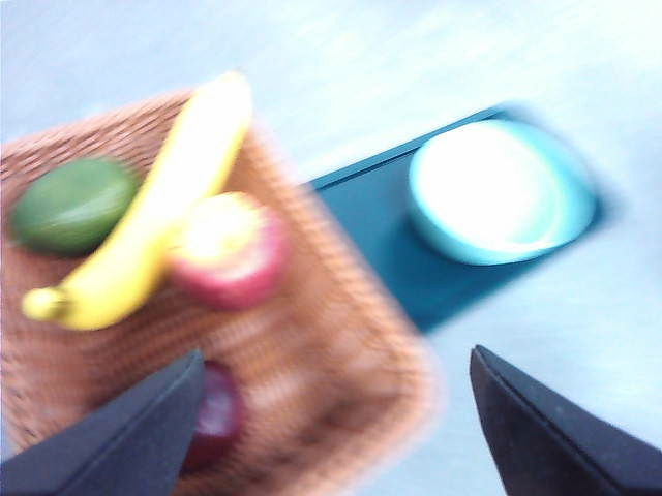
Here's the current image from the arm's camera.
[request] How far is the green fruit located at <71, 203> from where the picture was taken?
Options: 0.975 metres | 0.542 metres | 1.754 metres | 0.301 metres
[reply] 0.301 metres
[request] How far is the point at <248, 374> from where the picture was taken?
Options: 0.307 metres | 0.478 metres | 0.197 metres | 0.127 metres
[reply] 0.307 metres
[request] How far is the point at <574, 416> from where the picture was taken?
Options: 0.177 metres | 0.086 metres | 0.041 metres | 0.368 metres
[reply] 0.086 metres
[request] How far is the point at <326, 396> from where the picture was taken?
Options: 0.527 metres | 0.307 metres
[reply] 0.307 metres
